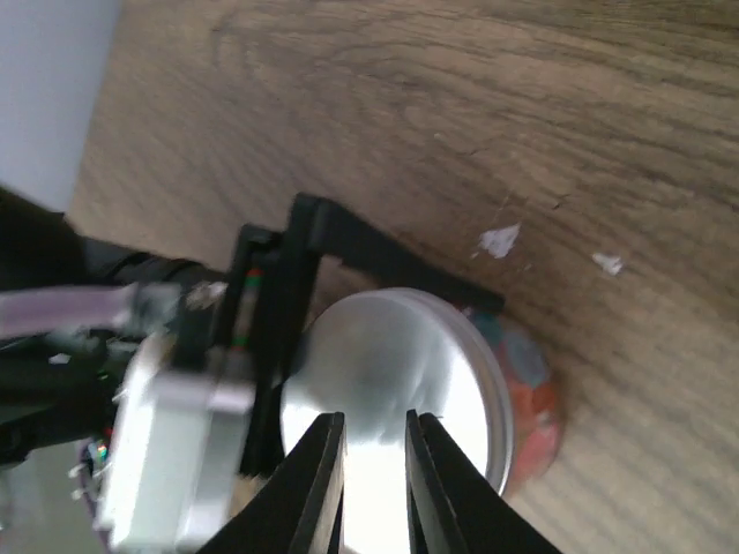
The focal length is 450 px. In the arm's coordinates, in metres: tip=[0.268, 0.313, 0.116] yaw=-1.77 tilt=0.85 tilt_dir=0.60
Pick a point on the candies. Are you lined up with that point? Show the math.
Candies: pixel (534, 398)
Spot straight below the gripper: (460, 414)
Error right in the picture ~ 0.005 m
Error up in the picture ~ -0.001 m
Picture right, in the arm's axes = (cos(yaw), sin(yaw)) = (cos(-1.77), sin(-1.77)) = (-0.198, -0.980)
Picture up, in the arm's axes = (-sin(yaw), cos(yaw)) = (0.980, -0.198)
Move = error right * picture right + error up * picture up = 0.005 * (-0.198, -0.980) + (-0.001) * (0.980, -0.198) = (-0.002, -0.005) m
New position = tip + move = (0.268, 0.313) + (-0.002, -0.005) = (0.266, 0.308) m
Length of the move = sqrt((-0.002)**2 + (-0.005)**2) = 0.005 m
Lined up (within 0.02 m)? 0.005 < 0.02, so yes
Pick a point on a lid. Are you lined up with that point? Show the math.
Lid: pixel (387, 369)
Spot straight below the gripper: (460, 414)
Error right in the picture ~ -0.025 m
Error up in the picture ~ 0.010 m
Picture right, in the arm's axes = (cos(yaw), sin(yaw)) = (cos(-1.77), sin(-1.77)) = (-0.198, -0.980)
Picture up, in the arm's axes = (-sin(yaw), cos(yaw)) = (0.980, -0.198)
Move = error right * picture right + error up * picture up = -0.025 * (-0.198, -0.980) + 0.010 * (0.980, -0.198) = (0.015, 0.023) m
New position = tip + move = (0.268, 0.313) + (0.015, 0.023) = (0.283, 0.336) m
Length of the move = sqrt(0.015**2 + 0.023**2) = 0.027 m
Lined up (within 0.02 m)? 0.027 >= 0.02, so no
